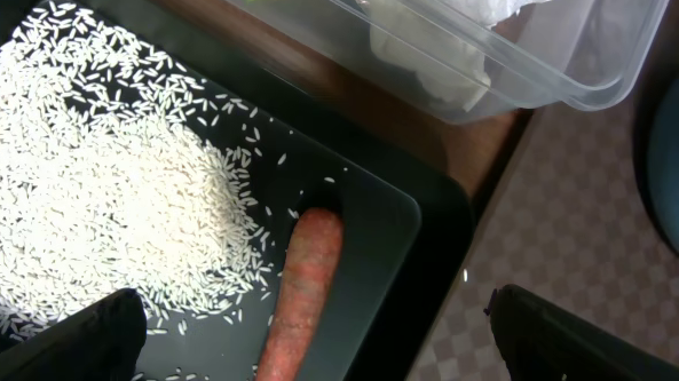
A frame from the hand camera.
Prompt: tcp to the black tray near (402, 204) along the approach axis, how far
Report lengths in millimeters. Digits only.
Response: 123

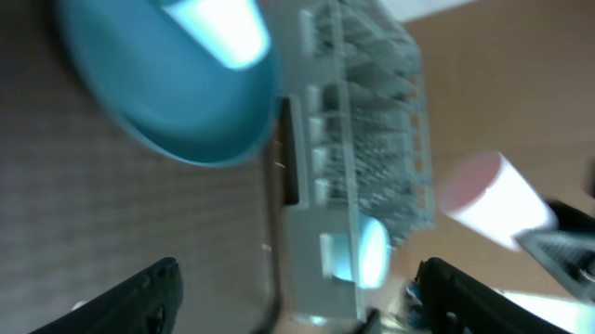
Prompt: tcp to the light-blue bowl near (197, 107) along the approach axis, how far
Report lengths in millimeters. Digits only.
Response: 223

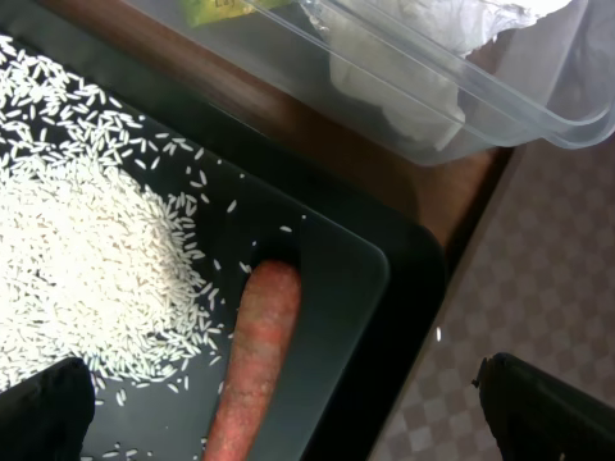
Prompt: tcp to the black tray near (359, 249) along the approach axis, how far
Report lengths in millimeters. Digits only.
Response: 125

